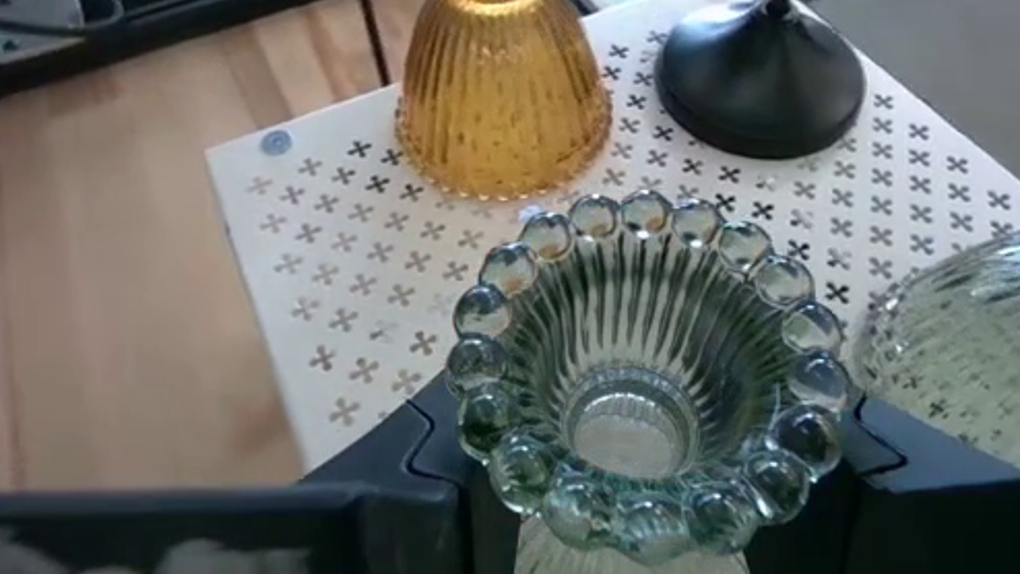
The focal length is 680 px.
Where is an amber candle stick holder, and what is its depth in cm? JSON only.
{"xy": [506, 104], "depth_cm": 18.5}
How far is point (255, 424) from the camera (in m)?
0.305
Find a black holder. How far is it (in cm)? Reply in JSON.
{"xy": [758, 71], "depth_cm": 20.7}
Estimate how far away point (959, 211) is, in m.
0.199
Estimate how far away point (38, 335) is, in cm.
32.7
